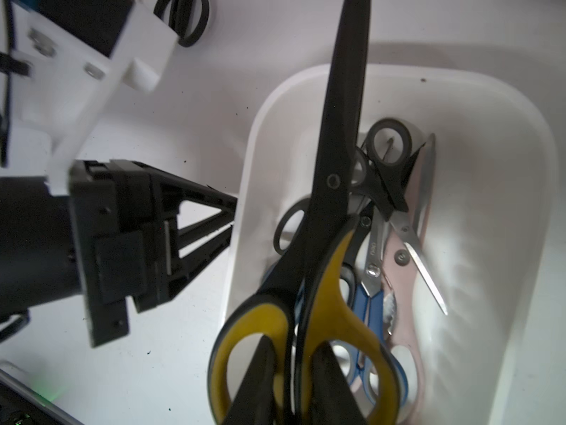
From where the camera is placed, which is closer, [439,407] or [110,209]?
[110,209]

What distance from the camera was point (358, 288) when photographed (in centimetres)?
18.7

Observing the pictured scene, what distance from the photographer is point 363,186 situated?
0.576ft

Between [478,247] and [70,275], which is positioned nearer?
[70,275]

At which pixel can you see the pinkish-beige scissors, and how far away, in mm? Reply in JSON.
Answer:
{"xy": [406, 294], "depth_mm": 185}

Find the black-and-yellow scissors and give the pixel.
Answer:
(321, 228)

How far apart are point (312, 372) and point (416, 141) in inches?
6.83

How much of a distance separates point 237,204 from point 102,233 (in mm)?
84

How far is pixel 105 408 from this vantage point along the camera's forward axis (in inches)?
10.97

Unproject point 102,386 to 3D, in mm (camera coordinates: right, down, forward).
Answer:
(-208, 186, 280)

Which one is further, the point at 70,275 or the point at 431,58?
the point at 431,58

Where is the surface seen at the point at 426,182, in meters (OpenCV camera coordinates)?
(0.108, -0.021, 0.177)

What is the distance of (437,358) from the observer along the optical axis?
181 millimetres

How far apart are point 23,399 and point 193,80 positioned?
1.375 ft

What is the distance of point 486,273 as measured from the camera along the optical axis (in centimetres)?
17.1

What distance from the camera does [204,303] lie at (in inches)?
9.43

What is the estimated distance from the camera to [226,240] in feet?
0.548

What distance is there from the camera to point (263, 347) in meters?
0.085

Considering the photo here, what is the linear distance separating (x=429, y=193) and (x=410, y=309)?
85mm
